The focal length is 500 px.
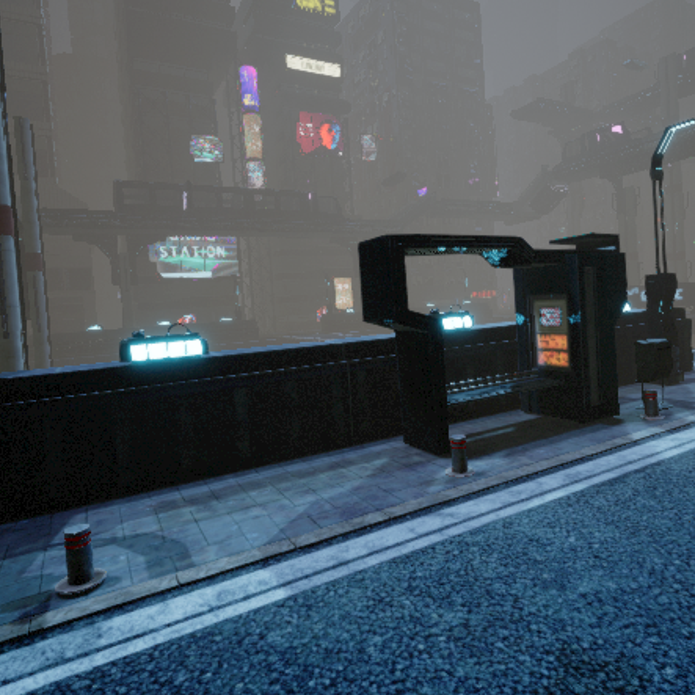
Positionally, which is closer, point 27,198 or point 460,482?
point 460,482

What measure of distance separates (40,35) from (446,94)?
51.8 m

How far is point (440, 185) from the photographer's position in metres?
72.9

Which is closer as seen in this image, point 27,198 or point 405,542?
point 405,542

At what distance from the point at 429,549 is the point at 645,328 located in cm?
1173

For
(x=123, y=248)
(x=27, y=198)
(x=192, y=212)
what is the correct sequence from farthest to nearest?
1. (x=123, y=248)
2. (x=192, y=212)
3. (x=27, y=198)

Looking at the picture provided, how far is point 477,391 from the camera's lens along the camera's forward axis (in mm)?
9775

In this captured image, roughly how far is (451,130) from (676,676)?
81.3 meters

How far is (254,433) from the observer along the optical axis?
354 inches

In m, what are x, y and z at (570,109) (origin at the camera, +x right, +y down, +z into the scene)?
(32.92, -35.20, 69.80)

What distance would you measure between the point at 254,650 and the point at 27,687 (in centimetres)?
167

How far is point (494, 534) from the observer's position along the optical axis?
18.9 feet

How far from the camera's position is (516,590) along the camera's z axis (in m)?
4.64

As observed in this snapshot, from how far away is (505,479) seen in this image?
7.34 metres

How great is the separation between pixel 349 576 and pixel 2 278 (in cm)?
1865

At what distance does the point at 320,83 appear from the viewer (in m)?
65.7

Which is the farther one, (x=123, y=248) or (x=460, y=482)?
(x=123, y=248)

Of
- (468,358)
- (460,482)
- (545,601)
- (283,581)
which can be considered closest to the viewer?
(545,601)

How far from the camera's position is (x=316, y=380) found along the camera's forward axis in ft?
31.0

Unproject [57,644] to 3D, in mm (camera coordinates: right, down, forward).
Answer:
(-2449, 2509, 4630)

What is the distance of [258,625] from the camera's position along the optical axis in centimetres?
456

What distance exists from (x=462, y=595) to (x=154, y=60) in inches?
2641

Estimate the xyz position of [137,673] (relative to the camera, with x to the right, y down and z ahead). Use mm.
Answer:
(-1588, 2484, 4127)
